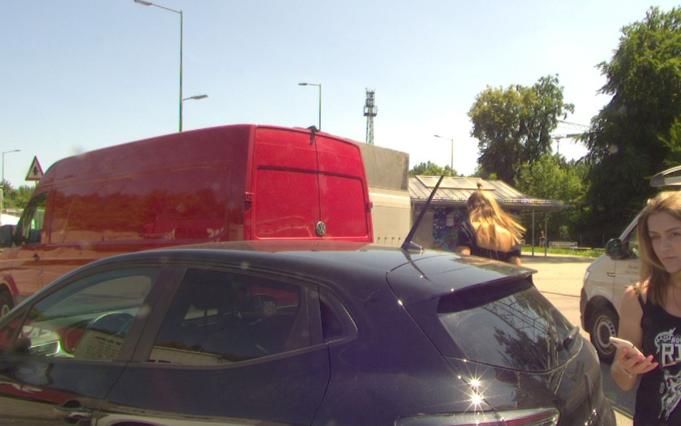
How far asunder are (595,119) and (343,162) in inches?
2184

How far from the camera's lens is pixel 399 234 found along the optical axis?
9.24 m

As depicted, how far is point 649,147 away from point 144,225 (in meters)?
52.8

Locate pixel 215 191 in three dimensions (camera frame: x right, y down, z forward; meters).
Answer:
(-1.17, -0.19, 5.34)

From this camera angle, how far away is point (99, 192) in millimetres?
6985

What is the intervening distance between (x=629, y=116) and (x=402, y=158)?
46.4m

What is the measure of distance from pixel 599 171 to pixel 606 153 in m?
2.94

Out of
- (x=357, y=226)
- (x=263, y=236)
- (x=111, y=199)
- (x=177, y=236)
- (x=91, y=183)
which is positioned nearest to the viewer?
(x=263, y=236)

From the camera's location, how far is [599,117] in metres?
53.0

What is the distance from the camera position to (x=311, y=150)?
5.61 metres

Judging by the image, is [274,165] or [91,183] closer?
[274,165]

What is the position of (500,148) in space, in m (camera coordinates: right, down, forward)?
(19.11, -7.41, 63.06)

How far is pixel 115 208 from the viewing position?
663 cm

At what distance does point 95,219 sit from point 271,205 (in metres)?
2.86

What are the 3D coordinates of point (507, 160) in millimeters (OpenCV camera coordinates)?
(19891, -5978, 62608)

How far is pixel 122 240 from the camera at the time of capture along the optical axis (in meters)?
6.45

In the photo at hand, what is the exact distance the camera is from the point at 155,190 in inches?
239

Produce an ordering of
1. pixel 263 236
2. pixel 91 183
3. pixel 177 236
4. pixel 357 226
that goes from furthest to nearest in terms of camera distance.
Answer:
1. pixel 91 183
2. pixel 357 226
3. pixel 177 236
4. pixel 263 236

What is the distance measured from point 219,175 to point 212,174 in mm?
139

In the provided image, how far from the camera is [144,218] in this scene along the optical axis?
6.13 m

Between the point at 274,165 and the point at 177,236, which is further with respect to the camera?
the point at 177,236

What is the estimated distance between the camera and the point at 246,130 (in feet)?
17.2

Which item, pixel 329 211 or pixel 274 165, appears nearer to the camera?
pixel 274 165
